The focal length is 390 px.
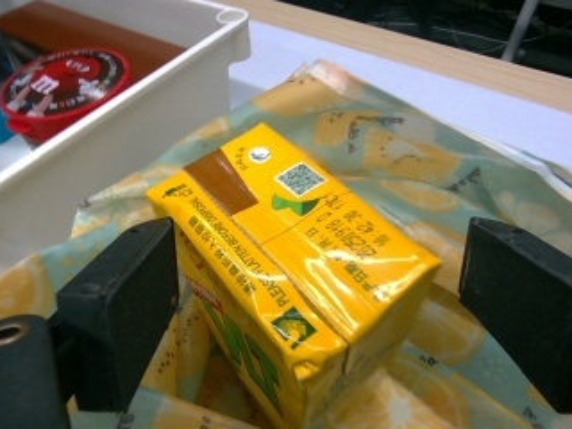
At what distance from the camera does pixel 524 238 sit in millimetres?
80

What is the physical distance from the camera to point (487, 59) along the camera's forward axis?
369mm

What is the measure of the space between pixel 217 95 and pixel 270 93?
0.090 m

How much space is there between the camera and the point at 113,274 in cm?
6.5

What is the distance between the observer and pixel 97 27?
0.905 feet

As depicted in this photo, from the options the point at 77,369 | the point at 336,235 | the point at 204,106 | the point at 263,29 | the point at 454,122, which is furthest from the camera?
the point at 263,29

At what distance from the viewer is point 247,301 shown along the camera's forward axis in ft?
0.258

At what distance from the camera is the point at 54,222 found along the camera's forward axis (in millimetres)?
174

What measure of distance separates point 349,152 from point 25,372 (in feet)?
0.450

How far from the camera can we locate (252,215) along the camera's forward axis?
9.1 centimetres

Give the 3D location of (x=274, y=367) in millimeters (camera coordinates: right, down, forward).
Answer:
(-2, 32, 82)

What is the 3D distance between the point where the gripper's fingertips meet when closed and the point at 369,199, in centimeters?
5.1

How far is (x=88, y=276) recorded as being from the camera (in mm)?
65

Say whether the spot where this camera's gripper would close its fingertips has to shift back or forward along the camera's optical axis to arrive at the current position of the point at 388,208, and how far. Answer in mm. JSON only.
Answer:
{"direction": "forward", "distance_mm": 40}

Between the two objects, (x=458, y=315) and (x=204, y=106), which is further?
(x=204, y=106)

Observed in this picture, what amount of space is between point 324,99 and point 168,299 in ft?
0.322

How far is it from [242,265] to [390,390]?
116 mm

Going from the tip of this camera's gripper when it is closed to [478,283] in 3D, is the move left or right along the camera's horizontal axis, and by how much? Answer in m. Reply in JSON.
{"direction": "right", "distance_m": 0.036}

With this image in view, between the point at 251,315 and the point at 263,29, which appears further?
the point at 263,29

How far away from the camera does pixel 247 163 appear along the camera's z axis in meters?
0.103

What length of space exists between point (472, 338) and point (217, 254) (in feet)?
0.471

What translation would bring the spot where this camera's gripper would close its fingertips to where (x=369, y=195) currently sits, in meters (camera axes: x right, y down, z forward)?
(0.025, -0.014, 0.043)

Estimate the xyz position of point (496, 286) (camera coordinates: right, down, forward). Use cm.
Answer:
(4.5, 1.6, 8.3)

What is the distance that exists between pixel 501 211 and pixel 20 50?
1.086 ft

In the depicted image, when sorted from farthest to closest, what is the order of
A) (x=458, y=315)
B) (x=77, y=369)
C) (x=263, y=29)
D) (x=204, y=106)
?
(x=263, y=29) → (x=204, y=106) → (x=458, y=315) → (x=77, y=369)

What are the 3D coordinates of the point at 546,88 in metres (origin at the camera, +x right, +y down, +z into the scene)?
(0.225, -0.109, 0.334)

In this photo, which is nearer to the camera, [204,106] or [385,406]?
[385,406]
